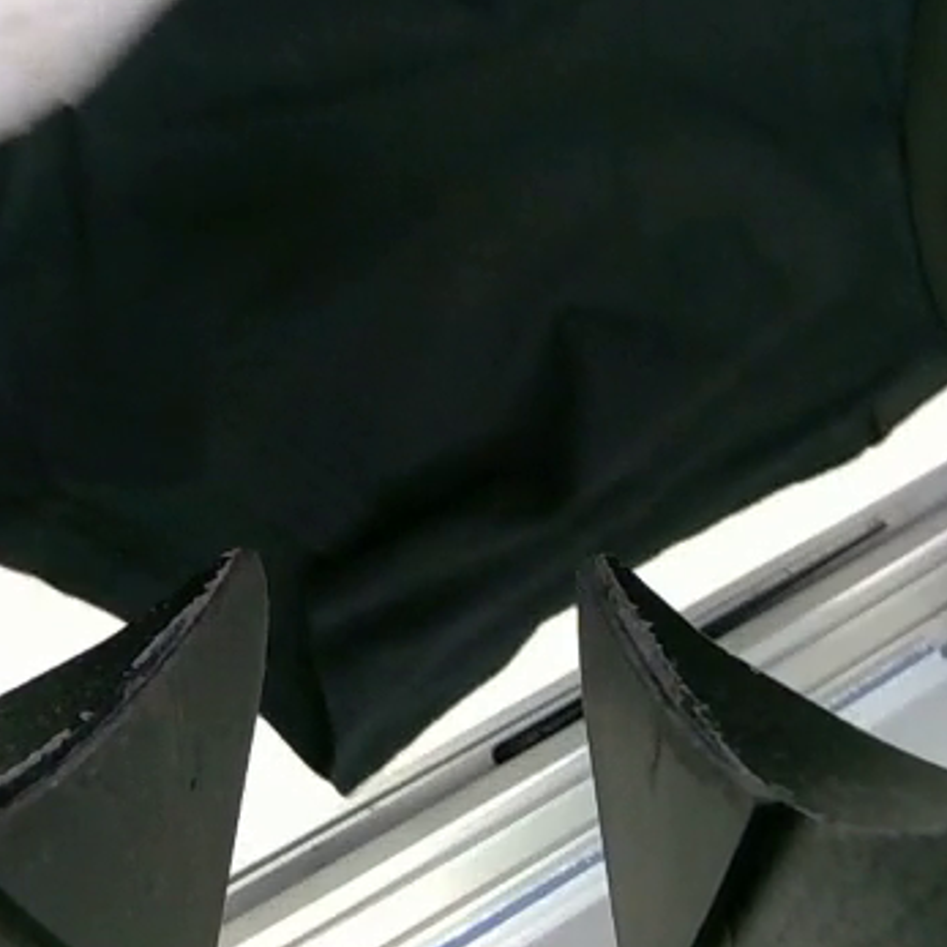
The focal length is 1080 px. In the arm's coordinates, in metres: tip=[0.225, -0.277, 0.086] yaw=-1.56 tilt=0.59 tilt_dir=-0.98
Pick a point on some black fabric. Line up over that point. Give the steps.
Black fabric: pixel (470, 252)
Where the gripper would land: (279, 387)
Error right in the image ≈ 0.038 m
Error up in the image ≈ 0.019 m
Image right, in the arm's axes = (cos(yaw), sin(yaw)) = (cos(-1.56), sin(-1.56)) = (0.011, -1.000)
Image up, in the arm's axes = (-sin(yaw), cos(yaw)) = (1.000, 0.011)
Move = error right * image right + error up * image up = 0.038 * (0.011, -1.000) + 0.019 * (1.000, 0.011) = (0.019, -0.038) m
New position = tip + move = (0.225, -0.277) + (0.019, -0.038) = (0.244, -0.315) m
Length of the move = sqrt(0.019^2 + (-0.038)^2) = 0.042 m
Lined up before moving (within 0.02 m)? 0.042 >= 0.02, so no
